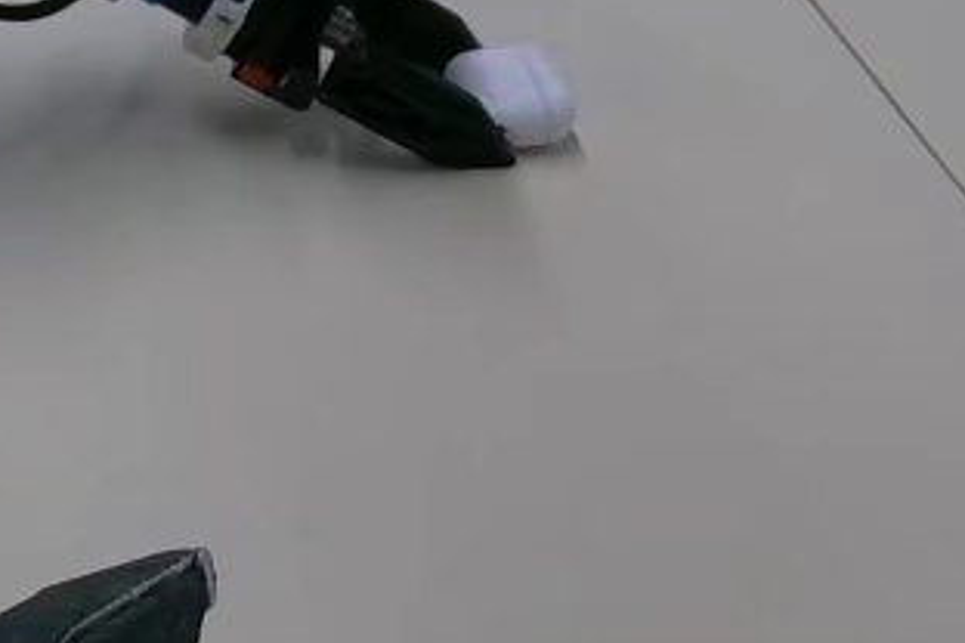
Query: What's the case's width?
Result: 0.046 meters
Query: i need the depth for the case
Result: 0.451 meters
